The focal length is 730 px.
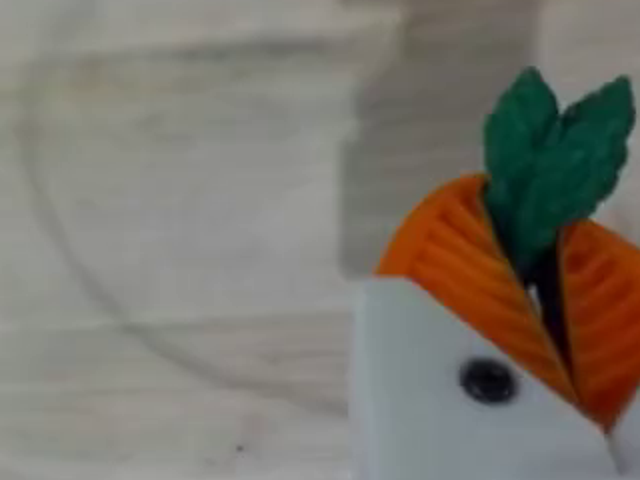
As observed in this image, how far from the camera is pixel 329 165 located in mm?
370

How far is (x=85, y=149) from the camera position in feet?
1.24

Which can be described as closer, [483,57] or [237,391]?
[483,57]

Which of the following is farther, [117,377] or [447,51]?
[117,377]

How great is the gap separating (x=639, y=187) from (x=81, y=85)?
287 millimetres

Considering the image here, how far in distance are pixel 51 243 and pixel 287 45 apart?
0.16 metres

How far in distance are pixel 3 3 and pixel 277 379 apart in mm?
239

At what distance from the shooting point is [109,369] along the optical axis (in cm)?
39.1

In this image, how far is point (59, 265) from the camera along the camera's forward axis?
389 millimetres

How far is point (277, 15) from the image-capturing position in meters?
0.36

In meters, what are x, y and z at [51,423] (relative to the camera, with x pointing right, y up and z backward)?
(-0.145, -0.098, -0.396)

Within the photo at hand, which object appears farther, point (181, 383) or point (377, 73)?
point (181, 383)

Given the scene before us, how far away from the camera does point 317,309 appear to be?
0.38m

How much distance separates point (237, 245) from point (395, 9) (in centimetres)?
14.3

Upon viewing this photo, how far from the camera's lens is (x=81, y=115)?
14.84 inches

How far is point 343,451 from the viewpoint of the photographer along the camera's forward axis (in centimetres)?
38.8

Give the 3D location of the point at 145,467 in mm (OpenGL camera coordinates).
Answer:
(-94, -122, -395)

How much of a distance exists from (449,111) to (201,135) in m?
0.13

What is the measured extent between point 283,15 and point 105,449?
0.25m

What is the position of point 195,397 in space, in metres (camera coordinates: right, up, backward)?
(-0.066, -0.083, -0.390)

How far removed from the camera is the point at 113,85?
0.37 meters
